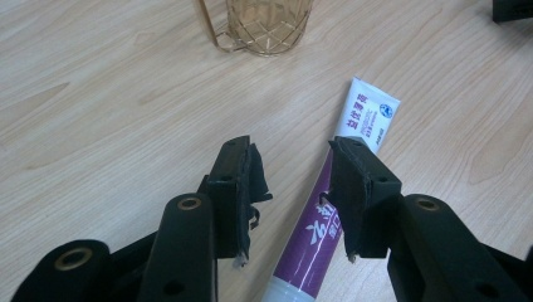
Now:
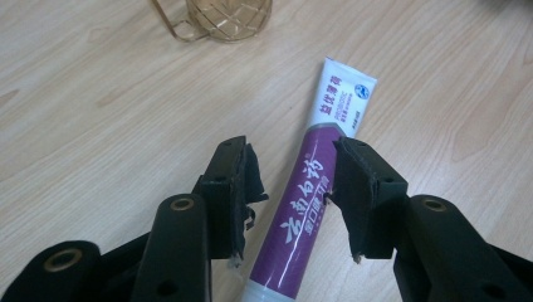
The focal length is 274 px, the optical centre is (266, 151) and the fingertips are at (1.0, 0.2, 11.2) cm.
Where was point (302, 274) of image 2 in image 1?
[323, 276]
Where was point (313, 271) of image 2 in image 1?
[331, 276]
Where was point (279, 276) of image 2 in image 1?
[303, 274]
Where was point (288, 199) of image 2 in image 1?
[313, 204]
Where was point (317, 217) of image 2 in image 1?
[340, 222]
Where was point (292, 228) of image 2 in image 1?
[317, 231]
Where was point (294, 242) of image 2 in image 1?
[318, 244]
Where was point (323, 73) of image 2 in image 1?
[351, 91]
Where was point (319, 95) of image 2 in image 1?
[346, 110]
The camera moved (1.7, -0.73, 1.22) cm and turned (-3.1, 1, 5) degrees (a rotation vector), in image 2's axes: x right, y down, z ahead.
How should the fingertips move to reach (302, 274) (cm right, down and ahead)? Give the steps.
In image 1: (323, 276)
Lens distortion: small
With the camera's turn undone = (323, 276) rotated by (3.1, -1, -5) degrees = (327, 253)
Parallax in x = 327 - 302 = 25 px
Pixels from centre = 327 - 266 = 61 px
Depth = (focal length × move right - pixels from centre × move ahead) / parallax = (274 × 1.7 - 61 × 1.22) / 25 = (465.8 - 74.42) / 25 = 391.38 / 25 = 15.7 cm
Right of the camera = (x - centre x) × depth / focal length = (302 - 266) × 15.7 / 274 = 2.1 cm
Down from the camera = (y - centre y) × depth / focal length = (274 - 151) × 15.7 / 274 = 7.0 cm
Offset = (right, down, depth) - fingertips = (2.1, 7.0, 15.7) - (1.0, 0.2, 11.2) = (1.1, 6.8, 4.5) cm
Between the fingers? no
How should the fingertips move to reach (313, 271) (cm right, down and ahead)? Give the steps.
In image 1: (331, 276)
Lens distortion: small
With the camera's turn undone = (331, 276) rotated by (3.1, -1, -5) degrees = (334, 252)
Parallax in x = 334 - 313 = 21 px
Pixels from centre = 334 - 266 = 68 px
Depth = (focal length × move right - pixels from centre × move ahead) / parallax = (274 × 1.7 - 68 × 1.22) / 21 = (465.8 - 82.96) / 21 = 382.84 / 21 = 18.2 cm
Right of the camera = (x - centre x) × depth / focal length = (313 - 266) × 18.2 / 274 = 3.1 cm
Down from the camera = (y - centre y) × depth / focal length = (271 - 151) × 18.2 / 274 = 8.0 cm
Offset = (right, down, depth) - fingertips = (3.1, 8.0, 18.2) - (1.0, 0.2, 11.2) = (2.1, 7.8, 7.0) cm
Between the fingers? no
